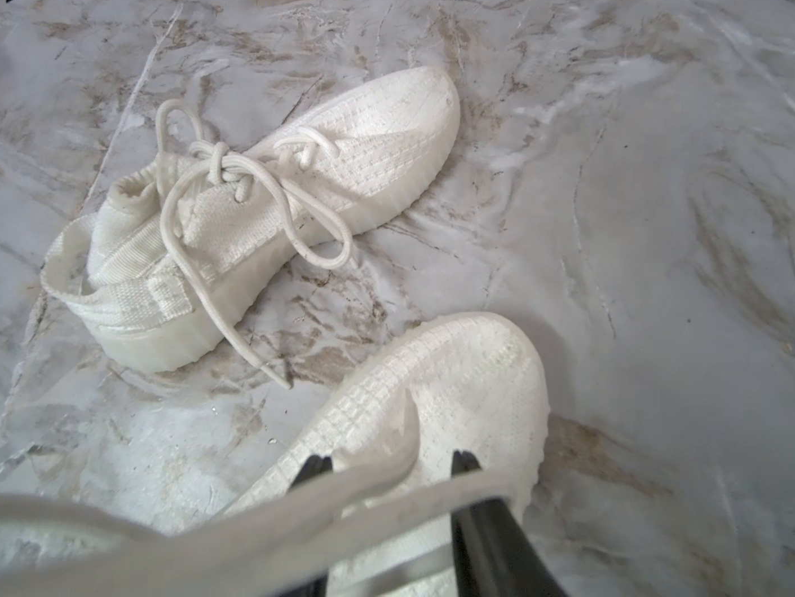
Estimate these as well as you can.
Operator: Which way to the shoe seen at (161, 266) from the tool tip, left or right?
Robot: left
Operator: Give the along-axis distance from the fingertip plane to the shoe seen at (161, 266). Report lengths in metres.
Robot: 0.085 m
